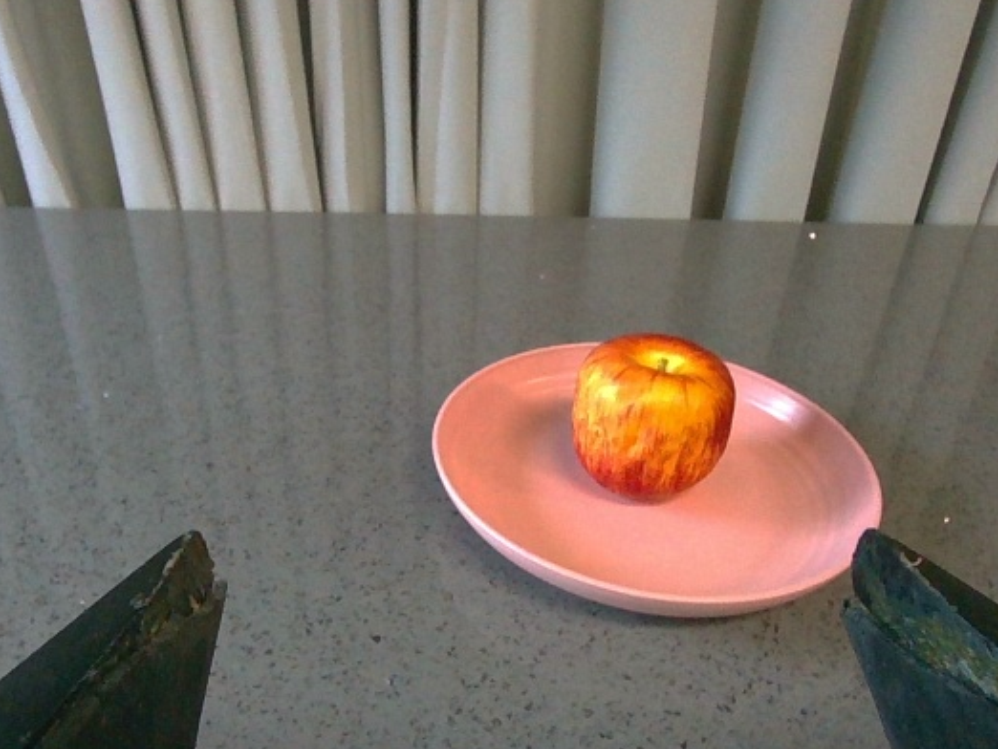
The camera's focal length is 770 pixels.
[INFO] the apple at (652, 413) z-depth (mm): 308
[INFO] the apple at (652, 413) span across (mm): 67
[INFO] dist the apple at (652, 413) to the plate at (738, 553) (mm): 70
